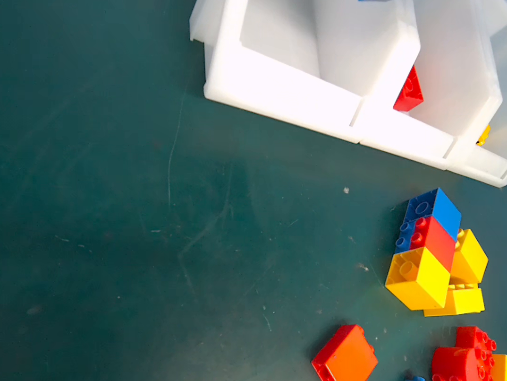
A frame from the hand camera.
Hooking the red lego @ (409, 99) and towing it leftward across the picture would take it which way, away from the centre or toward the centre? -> toward the centre
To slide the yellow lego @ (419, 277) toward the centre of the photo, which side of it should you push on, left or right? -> right
